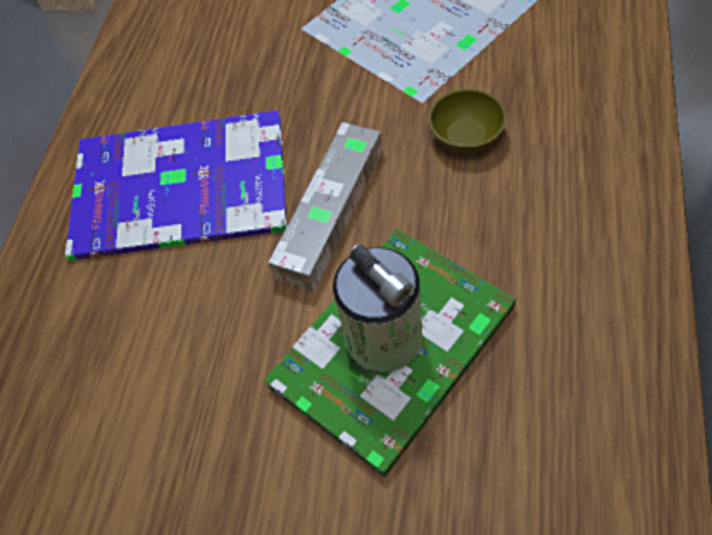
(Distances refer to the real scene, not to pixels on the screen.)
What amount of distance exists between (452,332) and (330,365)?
12.1 centimetres

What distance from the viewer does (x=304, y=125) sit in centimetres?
91.2

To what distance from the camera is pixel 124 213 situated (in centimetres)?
85.6

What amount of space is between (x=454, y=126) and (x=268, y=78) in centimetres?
24.9

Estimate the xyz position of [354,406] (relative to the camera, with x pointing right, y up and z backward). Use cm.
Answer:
(-0.2, -12.8, -70.8)

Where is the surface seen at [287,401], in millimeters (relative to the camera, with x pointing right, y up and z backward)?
(-66, -128, -734)

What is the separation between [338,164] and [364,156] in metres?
0.030

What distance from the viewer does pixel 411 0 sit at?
100.3cm

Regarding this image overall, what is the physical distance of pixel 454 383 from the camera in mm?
720

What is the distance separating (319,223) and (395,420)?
22.0 cm

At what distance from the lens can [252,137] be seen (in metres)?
0.895

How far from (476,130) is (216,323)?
36.6cm

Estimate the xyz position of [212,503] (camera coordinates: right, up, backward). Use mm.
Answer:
(-130, -212, -692)

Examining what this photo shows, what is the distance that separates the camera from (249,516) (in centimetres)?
68.3

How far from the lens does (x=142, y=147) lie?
0.904 meters

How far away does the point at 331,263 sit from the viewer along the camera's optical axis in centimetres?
80.9

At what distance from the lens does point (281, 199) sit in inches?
33.24
